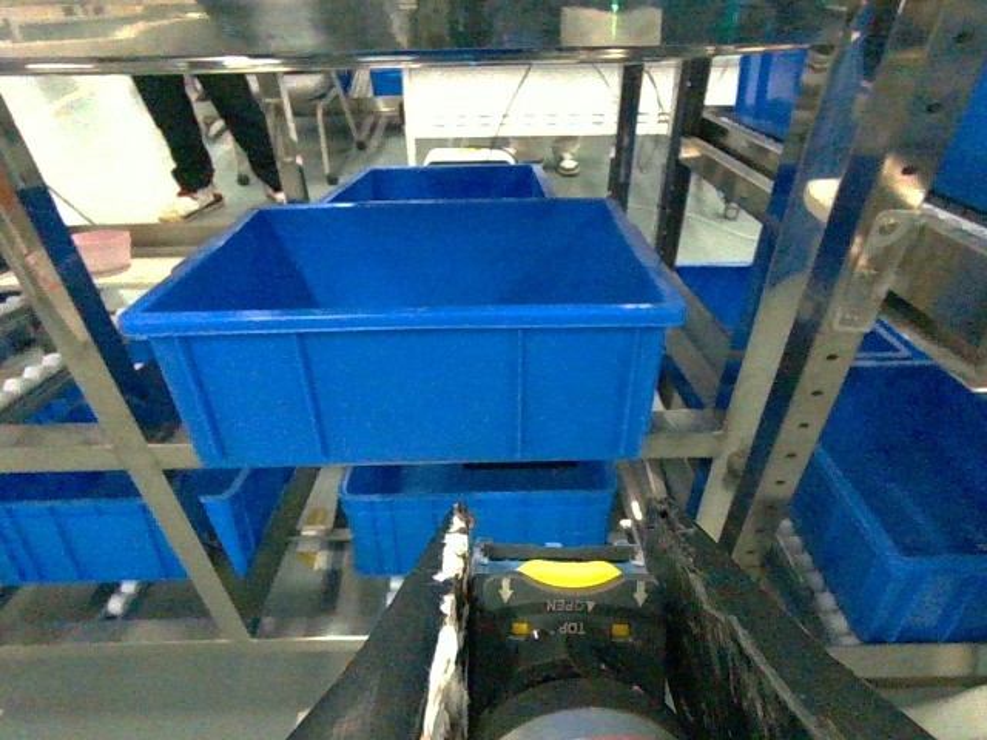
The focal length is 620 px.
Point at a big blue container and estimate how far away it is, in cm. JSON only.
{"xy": [495, 343], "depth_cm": 50.4}
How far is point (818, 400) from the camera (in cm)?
65.8
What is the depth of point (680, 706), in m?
0.084
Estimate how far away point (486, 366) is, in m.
0.516
